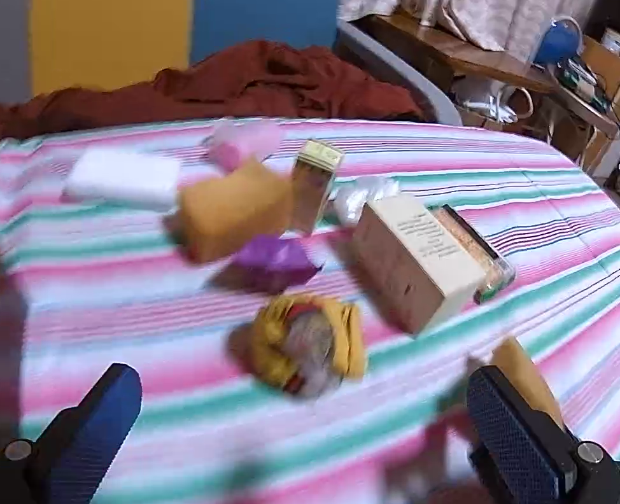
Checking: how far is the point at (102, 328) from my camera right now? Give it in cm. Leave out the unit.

22.0

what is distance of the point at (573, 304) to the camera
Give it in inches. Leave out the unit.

13.2

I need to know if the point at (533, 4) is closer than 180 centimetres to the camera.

Yes.

